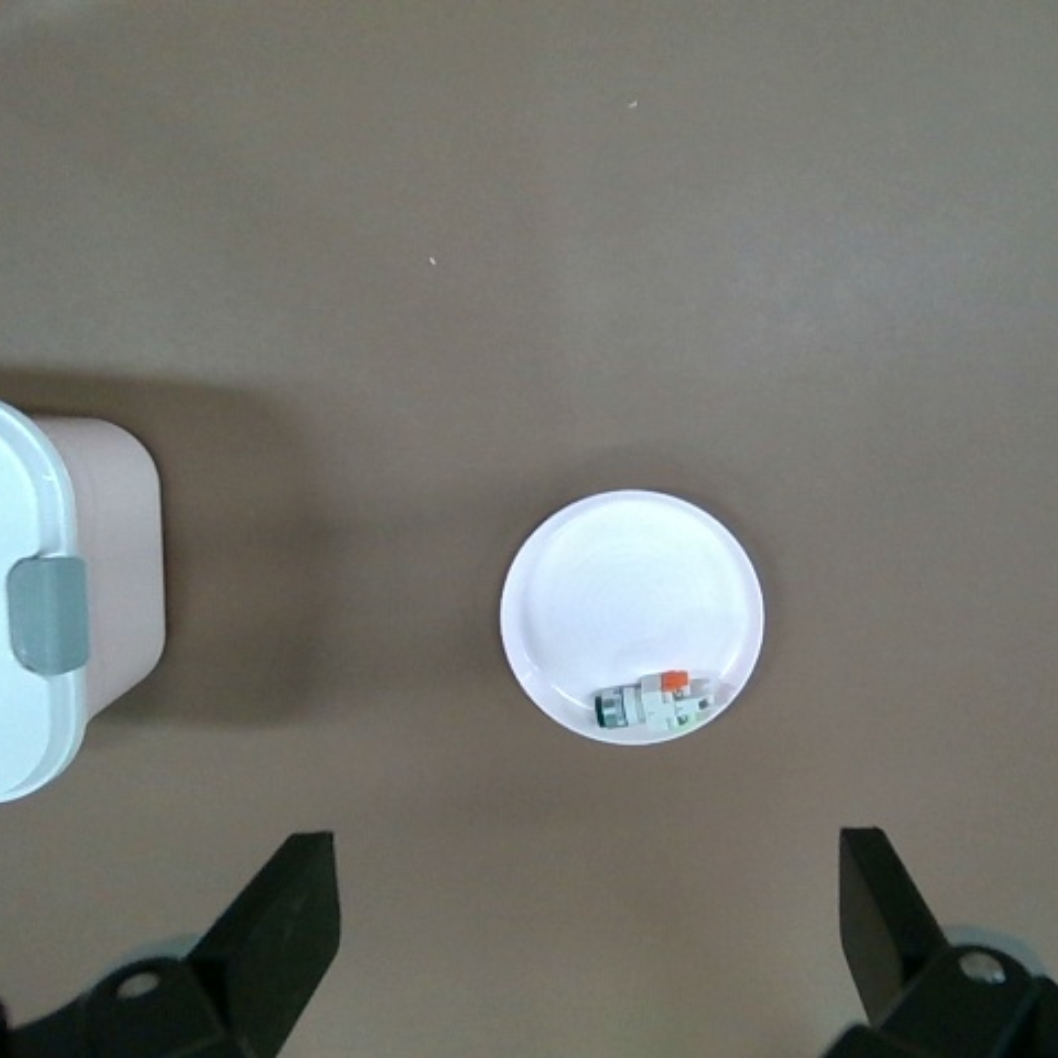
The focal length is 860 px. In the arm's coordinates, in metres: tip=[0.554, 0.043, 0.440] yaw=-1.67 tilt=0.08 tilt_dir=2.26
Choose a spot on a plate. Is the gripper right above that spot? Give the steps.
Plate: pixel (631, 585)
Spot straight below the gripper: (656, 511)
Offset right in the picture ≈ -0.019 m
Offset up in the picture ≈ -0.055 m
Picture right, in the arm's axes = (cos(yaw), sin(yaw)) = (cos(-1.67), sin(-1.67)) = (-0.099, -0.995)
Picture up, in the arm's axes = (-sin(yaw), cos(yaw)) = (0.995, -0.099)
Move = offset right × picture right + offset up × picture up = -0.019 × (-0.099, -0.995) + (-0.055) × (0.995, -0.099) = (-0.053, 0.024) m
Target = tip + move = (0.554, 0.043) + (-0.053, 0.024) = (0.501, 0.067) m
Distance to move = √((-0.053)² + 0.024²) = 0.058 m
Lined up (within 0.02 m)? 0.058 ≥ 0.02, so no
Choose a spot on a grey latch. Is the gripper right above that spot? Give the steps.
Grey latch: pixel (49, 607)
Spot straight below the gripper: (656, 511)
Offset right in the picture ≈ -0.327 m
Offset up in the picture ≈ -0.030 m
Picture right, in the arm's axes = (cos(yaw), sin(yaw)) = (cos(-1.67), sin(-1.67)) = (-0.099, -0.995)
Picture up, in the arm's axes = (-sin(yaw), cos(yaw)) = (0.995, -0.099)
Move = offset right × picture right + offset up × picture up = -0.327 × (-0.099, -0.995) + (-0.030) × (0.995, -0.099) = (0.003, 0.328) m
Target = tip + move = (0.554, 0.043) + (0.003, 0.328) = (0.557, 0.371) m
Distance to move = √(0.003² + 0.328²) = 0.328 m
Lined up (within 0.02 m)? 0.328 ≥ 0.02, so no
